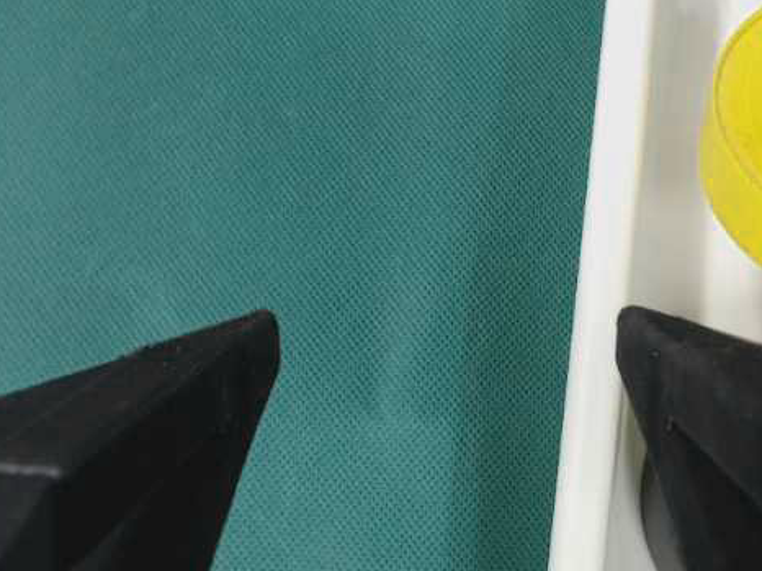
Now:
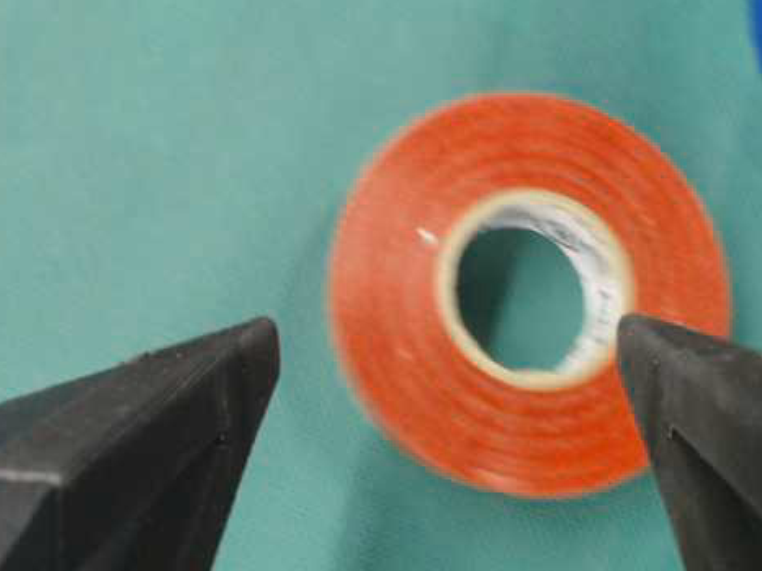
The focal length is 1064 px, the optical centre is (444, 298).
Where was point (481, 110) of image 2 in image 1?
out of view
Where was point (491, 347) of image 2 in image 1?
out of view
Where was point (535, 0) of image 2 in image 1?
out of view
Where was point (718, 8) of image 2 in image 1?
out of view
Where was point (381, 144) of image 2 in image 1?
out of view
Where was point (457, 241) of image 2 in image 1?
out of view
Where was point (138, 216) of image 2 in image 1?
out of view
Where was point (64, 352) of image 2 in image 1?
out of view
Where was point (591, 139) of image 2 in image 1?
out of view
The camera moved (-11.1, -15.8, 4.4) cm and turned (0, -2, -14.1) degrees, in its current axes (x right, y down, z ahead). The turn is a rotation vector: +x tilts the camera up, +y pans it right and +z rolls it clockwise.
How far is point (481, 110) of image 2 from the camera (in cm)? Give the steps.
Match in image 1: out of view, so can't triangulate
Depth ≈ 19.4 cm
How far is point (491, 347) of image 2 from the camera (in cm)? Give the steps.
Match in image 1: out of view, so can't triangulate
Depth ≈ 20.5 cm
